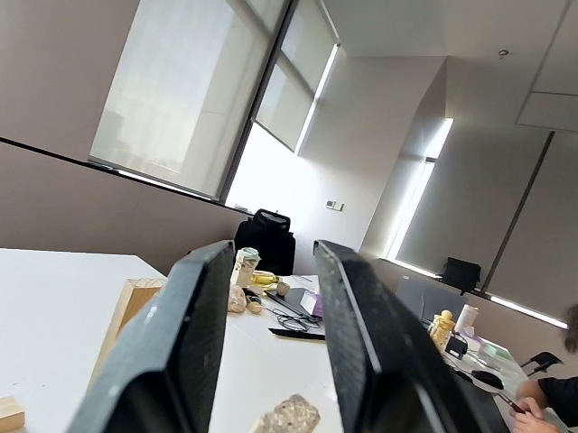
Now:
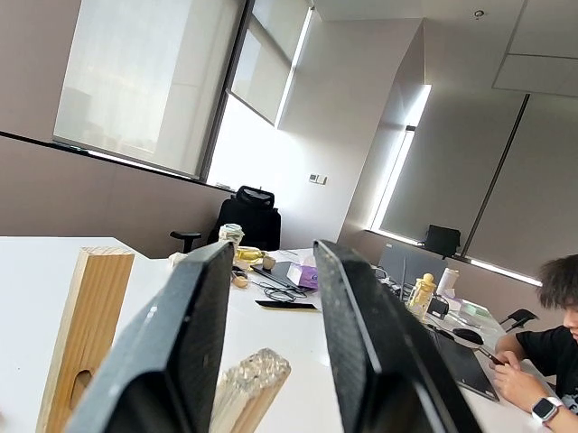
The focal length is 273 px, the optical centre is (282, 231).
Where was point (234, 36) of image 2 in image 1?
[262, 69]
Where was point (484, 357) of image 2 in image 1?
[504, 403]
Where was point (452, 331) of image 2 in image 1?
[471, 373]
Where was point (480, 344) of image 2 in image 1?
[500, 388]
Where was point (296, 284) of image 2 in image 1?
[310, 313]
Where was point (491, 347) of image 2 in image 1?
[512, 393]
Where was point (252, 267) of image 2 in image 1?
[266, 292]
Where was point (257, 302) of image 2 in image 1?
[271, 330]
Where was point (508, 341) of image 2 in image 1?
[529, 387]
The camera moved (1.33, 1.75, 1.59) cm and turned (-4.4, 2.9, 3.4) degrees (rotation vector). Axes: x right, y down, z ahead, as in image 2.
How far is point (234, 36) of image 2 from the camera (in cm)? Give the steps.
Same point in image 1: (262, 69)
Lens distortion: small
Without the rotation = (262, 69) rotated by (4.4, -2.9, -3.4) degrees = (236, 40)
Parallax in y = 40 − 36 = 4 px, too small to triangulate
Depth by eye ≈ 189.9 cm
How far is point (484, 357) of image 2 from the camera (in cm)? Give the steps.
Same point in image 1: (504, 403)
Lens distortion: small
Without the rotation = (504, 403) rotated by (4.4, -2.9, -3.4) degrees = (482, 357)
Parallax in x = 482 − 484 = -2 px, too small to triangulate
Depth by eye ≈ 86.7 cm
